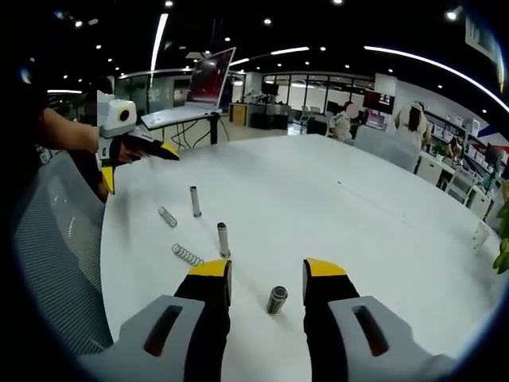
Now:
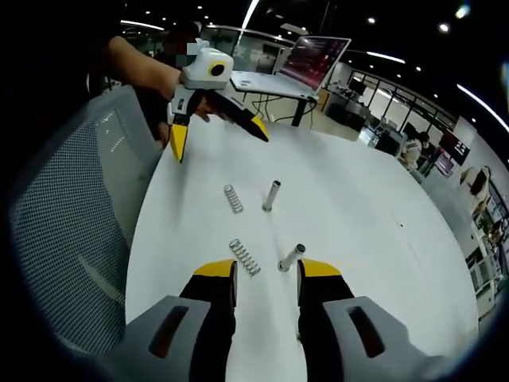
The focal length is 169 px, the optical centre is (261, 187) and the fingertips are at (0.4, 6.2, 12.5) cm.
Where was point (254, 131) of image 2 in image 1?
[165, 155]
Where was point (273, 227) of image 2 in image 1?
[206, 227]
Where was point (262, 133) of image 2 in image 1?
[172, 153]
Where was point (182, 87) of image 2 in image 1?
[102, 138]
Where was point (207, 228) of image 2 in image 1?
[153, 246]
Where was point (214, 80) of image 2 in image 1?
[124, 125]
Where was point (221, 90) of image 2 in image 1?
[132, 131]
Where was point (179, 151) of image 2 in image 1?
[111, 189]
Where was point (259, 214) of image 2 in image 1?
[192, 221]
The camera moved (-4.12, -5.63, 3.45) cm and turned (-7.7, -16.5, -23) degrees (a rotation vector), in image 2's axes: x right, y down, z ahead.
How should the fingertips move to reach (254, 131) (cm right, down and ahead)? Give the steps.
In image 1: (165, 155)
Lens distortion: too large to triangulate
Depth ≈ 27.9 cm
Right of the camera ≈ -1.3 cm
Down from the camera ≈ -9.6 cm
From the fingertips = (right, down, depth) - fingertips = (-1.3, -9.6, 27.9) - (0.4, 6.2, 12.5) = (-1.7, -15.8, 15.4) cm
If I closed now, would that point be between the fingertips? no
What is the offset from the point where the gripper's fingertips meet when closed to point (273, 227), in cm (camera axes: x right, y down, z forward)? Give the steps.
In image 1: (206, 227)
Lens distortion: small
With the camera's turn undone = (206, 227) rotated by (7.7, 16.5, 23) degrees = (250, 189)
Disparity in y = 189 - 227 = -38 px
Pixels from centre = 189 - 187 = 2 px
Depth = (focal length · move down - pixels from centre · move ahead) / disparity = (169 · (-5.63) - 2 · 3.45) / (-38) = (-951.47 - 6.9) / (-38) = -958.37 / (-38) = 25.2 cm
Right of the camera = (x - centre x) · depth / focal length = (273 - 261) · 25.2 / 169 = 1.8 cm
Down from the camera = (y - centre y) · depth / focal length = (227 - 187) · 25.2 / 169 = 6.0 cm
From the fingertips = (right, down, depth) - fingertips = (1.8, 6.0, 25.2) - (0.4, 6.2, 12.5) = (1.4, -0.2, 12.7) cm
If I closed now, would that point be between the fingertips? no
